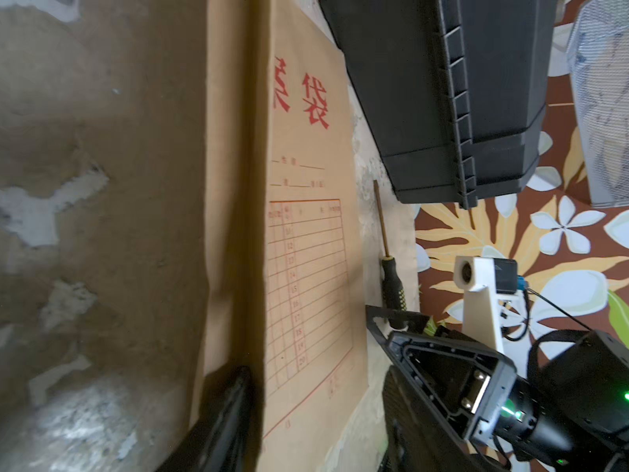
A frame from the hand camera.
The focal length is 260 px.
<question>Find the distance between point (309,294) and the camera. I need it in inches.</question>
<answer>8.0 inches</answer>
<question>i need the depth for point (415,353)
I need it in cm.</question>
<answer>24.1 centimetres</answer>
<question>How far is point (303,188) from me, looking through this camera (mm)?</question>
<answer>203 millimetres</answer>
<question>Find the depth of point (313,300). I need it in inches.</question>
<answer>8.2 inches</answer>
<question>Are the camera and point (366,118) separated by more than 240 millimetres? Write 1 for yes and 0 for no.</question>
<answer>1</answer>
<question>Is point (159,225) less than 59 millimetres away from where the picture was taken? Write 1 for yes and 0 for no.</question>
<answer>0</answer>
